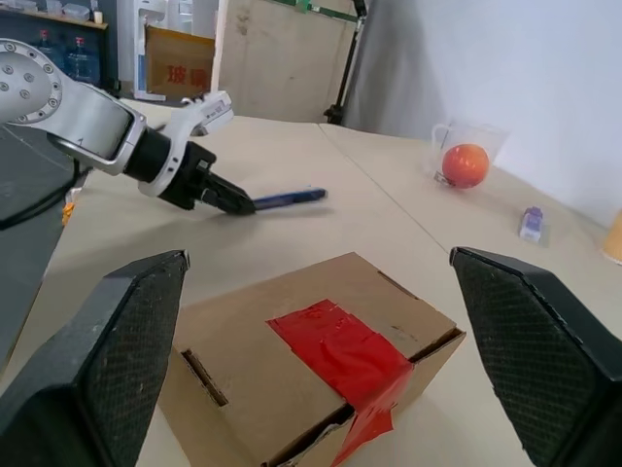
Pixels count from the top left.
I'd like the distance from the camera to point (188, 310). 19.9 centimetres
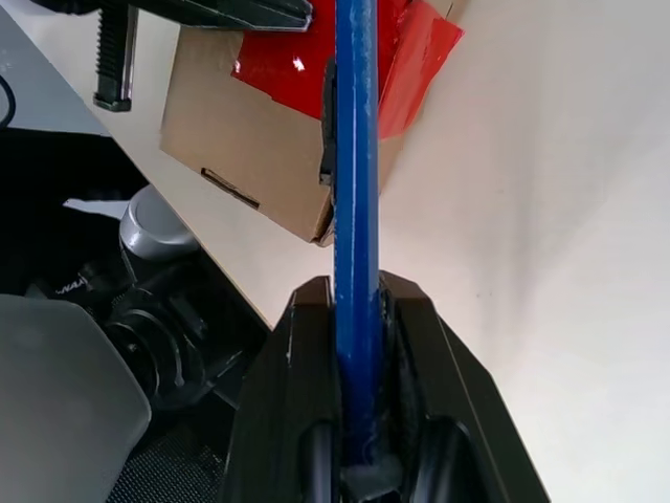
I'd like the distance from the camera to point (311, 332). 7.2 centimetres
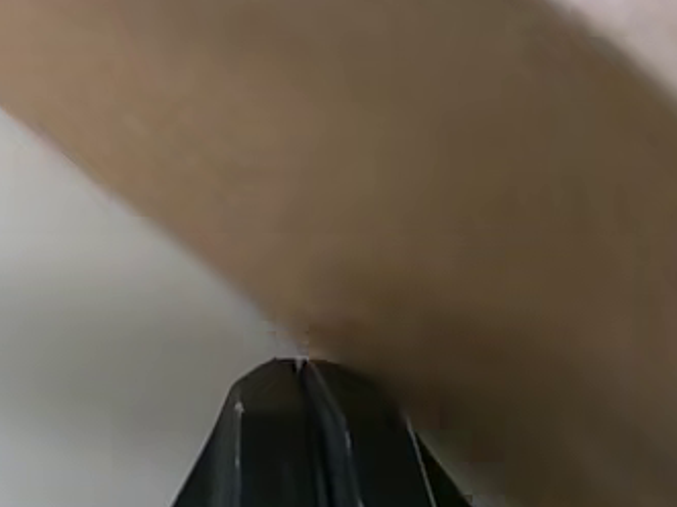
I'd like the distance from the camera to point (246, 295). 10.3 centimetres
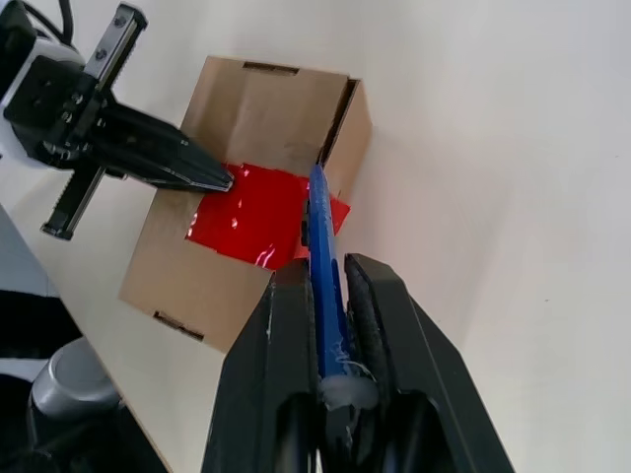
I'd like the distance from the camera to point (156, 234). 20.9 centimetres
